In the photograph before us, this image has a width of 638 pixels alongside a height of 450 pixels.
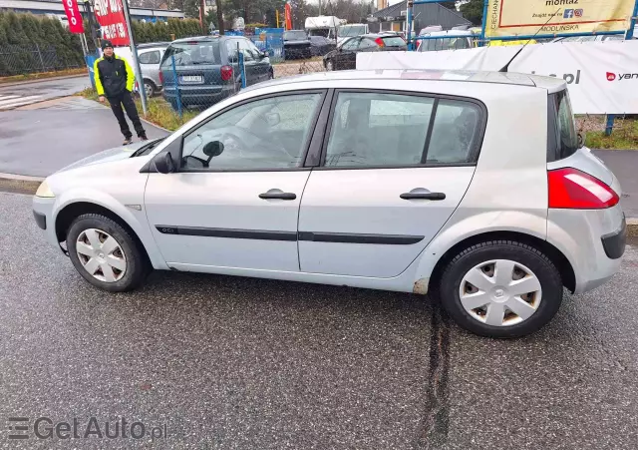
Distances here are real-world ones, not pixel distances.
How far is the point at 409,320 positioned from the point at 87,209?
97.8 inches

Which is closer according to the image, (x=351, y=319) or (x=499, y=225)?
(x=499, y=225)

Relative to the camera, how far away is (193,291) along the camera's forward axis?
3.53 metres

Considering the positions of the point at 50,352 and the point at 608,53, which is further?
the point at 608,53

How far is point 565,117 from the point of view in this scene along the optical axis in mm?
2734

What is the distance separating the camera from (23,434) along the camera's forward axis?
88.3 inches

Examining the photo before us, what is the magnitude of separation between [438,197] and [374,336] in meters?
0.98

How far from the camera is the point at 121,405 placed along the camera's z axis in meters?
2.40

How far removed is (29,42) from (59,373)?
27.8m

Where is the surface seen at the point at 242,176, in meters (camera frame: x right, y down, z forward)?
(-0.49, -0.32, 2.94)

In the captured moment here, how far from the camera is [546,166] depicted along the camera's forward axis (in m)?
2.52

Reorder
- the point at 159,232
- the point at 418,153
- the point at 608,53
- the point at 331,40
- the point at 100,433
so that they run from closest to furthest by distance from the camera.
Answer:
1. the point at 100,433
2. the point at 418,153
3. the point at 159,232
4. the point at 608,53
5. the point at 331,40

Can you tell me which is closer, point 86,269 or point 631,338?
point 631,338

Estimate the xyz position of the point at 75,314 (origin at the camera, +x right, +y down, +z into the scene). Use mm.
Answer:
(-1747, 643, 3262)

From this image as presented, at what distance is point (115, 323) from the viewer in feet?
10.3

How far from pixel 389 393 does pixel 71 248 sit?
262cm

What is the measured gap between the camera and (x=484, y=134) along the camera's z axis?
8.50 ft

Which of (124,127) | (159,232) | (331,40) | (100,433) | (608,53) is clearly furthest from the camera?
(331,40)

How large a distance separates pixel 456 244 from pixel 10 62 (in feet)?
91.3

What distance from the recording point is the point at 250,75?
10.7 meters

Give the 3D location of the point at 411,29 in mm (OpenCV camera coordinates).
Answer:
(1726, -3657, 8516)

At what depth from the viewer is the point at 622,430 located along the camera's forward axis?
2141mm

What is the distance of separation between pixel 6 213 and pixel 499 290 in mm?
5639
